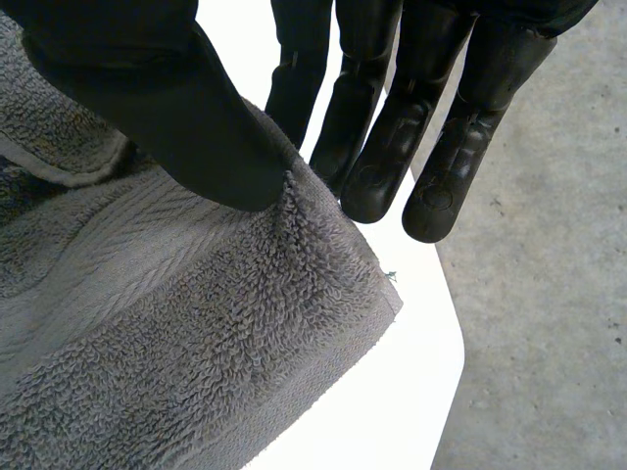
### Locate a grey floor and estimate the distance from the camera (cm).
x=540, y=294, 58 centimetres

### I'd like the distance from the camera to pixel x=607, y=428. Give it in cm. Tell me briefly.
Roughly 58 centimetres from the viewpoint.

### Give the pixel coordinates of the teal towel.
I can't see the teal towel here.

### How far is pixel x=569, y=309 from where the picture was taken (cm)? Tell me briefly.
Close to 56 centimetres.

